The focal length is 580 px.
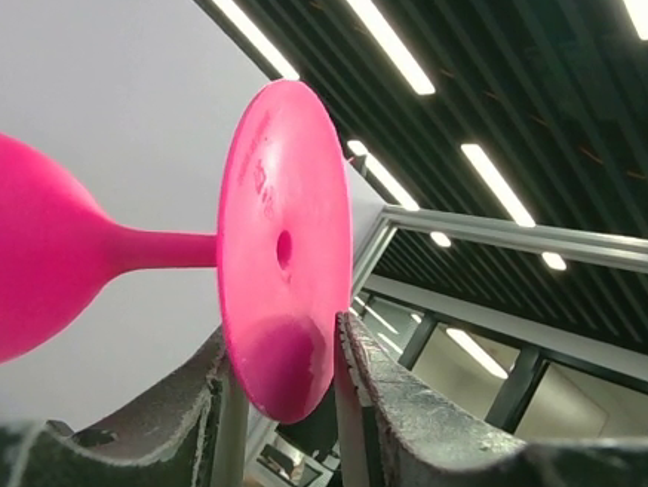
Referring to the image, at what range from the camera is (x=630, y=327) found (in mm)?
3624

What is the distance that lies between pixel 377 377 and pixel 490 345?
15.262 feet

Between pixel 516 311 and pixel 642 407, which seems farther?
pixel 516 311

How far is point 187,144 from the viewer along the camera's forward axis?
2.737 feet

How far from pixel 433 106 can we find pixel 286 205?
108.60 inches

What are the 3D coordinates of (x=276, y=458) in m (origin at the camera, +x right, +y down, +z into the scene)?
(-0.091, 0.406, 1.087)

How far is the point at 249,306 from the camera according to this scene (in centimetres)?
11.1

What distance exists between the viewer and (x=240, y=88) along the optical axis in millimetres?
870

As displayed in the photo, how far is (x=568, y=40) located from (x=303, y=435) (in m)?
1.64

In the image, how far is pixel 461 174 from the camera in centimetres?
318.8

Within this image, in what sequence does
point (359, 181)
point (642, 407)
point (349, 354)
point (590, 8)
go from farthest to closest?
point (642, 407) → point (590, 8) → point (359, 181) → point (349, 354)

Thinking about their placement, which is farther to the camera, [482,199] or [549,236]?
[482,199]

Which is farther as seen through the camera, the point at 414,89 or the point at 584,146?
the point at 414,89

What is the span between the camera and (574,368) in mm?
4099

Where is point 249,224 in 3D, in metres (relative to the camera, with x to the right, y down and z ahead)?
(-0.015, -0.004, 0.112)

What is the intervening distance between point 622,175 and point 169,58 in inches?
85.28

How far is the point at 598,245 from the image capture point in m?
0.75

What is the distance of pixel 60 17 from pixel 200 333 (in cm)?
48.9

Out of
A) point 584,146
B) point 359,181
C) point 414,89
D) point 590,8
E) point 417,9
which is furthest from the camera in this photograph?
point 414,89

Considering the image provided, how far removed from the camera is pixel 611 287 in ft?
10.98

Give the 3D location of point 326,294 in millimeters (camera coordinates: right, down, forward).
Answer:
(1, 13, 150)

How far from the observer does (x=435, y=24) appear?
2317 mm

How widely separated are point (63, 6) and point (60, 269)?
68.9 centimetres
